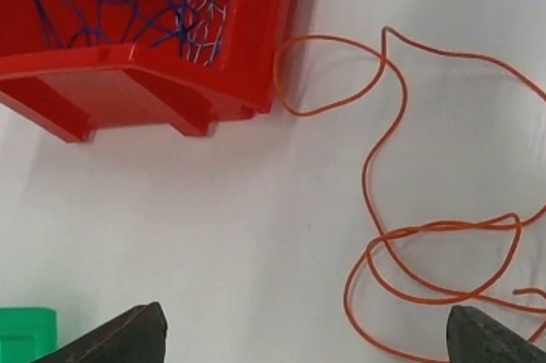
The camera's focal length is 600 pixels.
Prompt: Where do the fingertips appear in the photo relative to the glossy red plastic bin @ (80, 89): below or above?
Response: below

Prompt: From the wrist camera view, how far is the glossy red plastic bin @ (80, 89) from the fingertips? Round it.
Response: 22 cm

